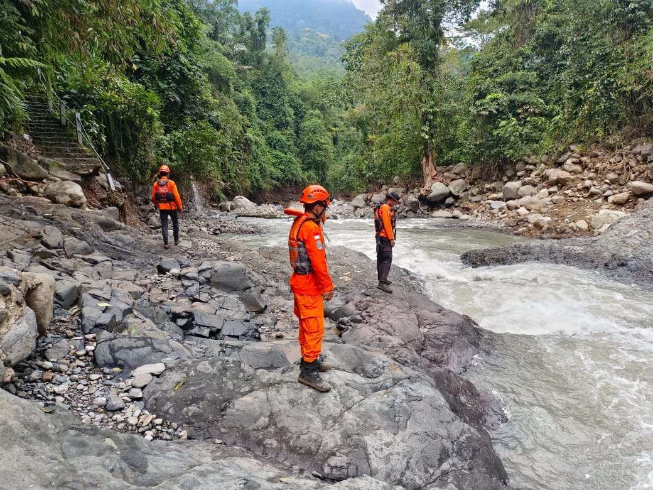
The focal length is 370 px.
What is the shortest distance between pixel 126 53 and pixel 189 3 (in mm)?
27658

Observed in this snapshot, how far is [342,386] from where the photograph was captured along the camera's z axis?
3.38 metres

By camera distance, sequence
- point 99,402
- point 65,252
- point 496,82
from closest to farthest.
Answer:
point 99,402 → point 65,252 → point 496,82

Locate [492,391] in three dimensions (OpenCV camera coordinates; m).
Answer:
(1.91, 1.69, 4.28)

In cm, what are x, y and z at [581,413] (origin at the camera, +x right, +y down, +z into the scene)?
(263, 174, 383)

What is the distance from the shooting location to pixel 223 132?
19672 millimetres

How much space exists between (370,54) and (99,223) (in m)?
20.2

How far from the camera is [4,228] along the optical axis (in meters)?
5.25

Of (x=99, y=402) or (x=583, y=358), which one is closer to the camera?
(x=99, y=402)

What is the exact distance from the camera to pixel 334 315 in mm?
5848

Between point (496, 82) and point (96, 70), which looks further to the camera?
point (496, 82)

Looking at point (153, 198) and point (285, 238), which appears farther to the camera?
point (285, 238)

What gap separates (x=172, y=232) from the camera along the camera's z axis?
34.0 feet

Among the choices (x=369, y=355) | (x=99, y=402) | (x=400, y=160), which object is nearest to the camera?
(x=99, y=402)

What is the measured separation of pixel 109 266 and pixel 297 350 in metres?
3.35

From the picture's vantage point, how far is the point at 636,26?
1333cm

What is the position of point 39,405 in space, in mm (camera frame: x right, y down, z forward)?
(-1855, 1038, 2404)

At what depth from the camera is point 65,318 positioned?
3.69 metres

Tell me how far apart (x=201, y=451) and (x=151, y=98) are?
11193 millimetres

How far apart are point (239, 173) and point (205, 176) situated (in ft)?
29.3

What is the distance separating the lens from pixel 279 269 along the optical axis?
8.00 meters

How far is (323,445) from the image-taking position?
8.93ft

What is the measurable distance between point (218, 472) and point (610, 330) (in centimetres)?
591
